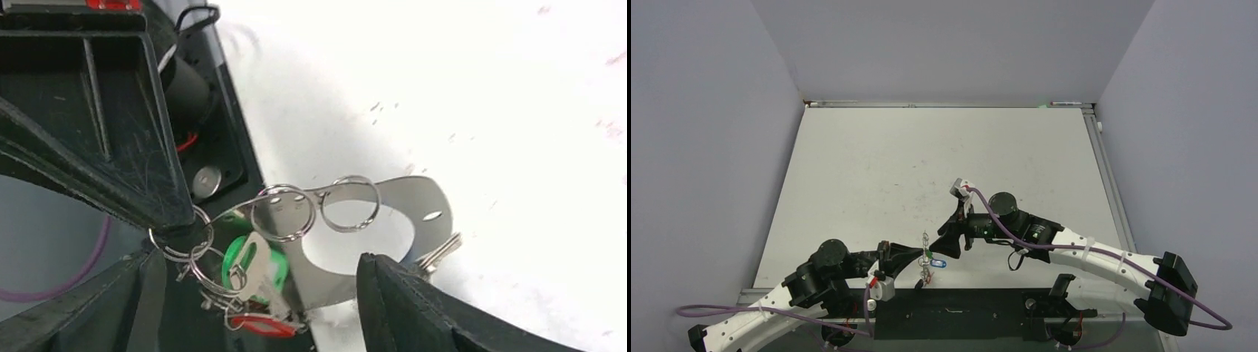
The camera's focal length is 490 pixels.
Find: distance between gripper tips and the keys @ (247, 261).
It's 0.041 meters.
